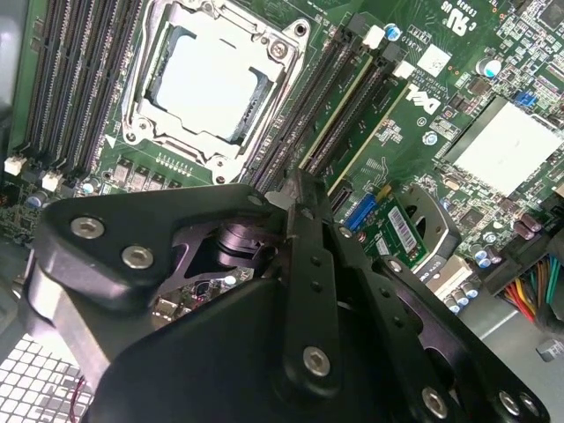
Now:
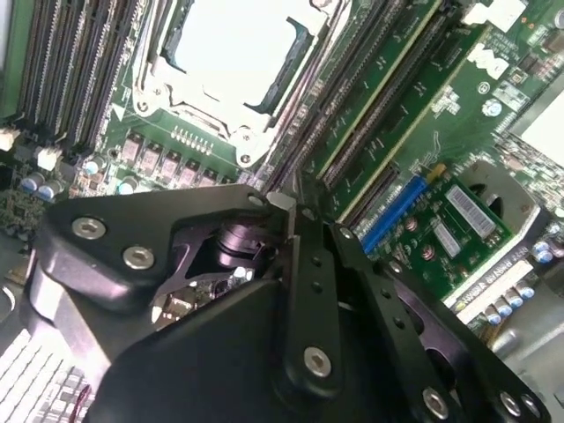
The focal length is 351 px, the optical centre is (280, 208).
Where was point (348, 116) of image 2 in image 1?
[305, 146]
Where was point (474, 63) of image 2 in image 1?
[412, 101]
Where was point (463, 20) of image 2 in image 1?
[394, 72]
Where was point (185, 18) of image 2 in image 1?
[165, 67]
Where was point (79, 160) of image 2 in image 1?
[77, 182]
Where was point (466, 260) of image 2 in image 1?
hidden
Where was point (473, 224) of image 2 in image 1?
[402, 240]
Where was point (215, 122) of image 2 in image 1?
[193, 150]
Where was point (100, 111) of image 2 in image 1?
[94, 140]
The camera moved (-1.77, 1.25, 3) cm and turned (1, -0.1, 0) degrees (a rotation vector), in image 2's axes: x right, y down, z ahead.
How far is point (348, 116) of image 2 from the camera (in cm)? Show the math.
Same point in image 1: (305, 146)
Lens distortion: small
Corrected for the turn = (305, 146) rotated by (-1, 0.1, 0) degrees = (306, 152)
Parallax in x = 306 - 348 = -42 px
Pixels from centre = 306 - 280 = 26 px
Depth = (focal length * move right - pixels from centre * move ahead) / parallax = (351 * (-1.77) - 26 * 3) / (-42) = (-621.27 - 78) / (-42) = -699.27 / (-42) = 16.6 cm
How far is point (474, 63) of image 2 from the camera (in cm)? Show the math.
Same point in image 1: (412, 101)
Lens distortion: small
Corrected for the turn = (412, 101) rotated by (-1, 0.1, 0) degrees = (412, 108)
Parallax in x = 412 - 474 = -62 px
Pixels from centre = 412 - 280 = 132 px
Depth = (focal length * move right - pixels from centre * move ahead) / parallax = (351 * (-1.77) - 132 * 3) / (-62) = (-621.27 - 396) / (-62) = -1017.27 / (-62) = 16.4 cm
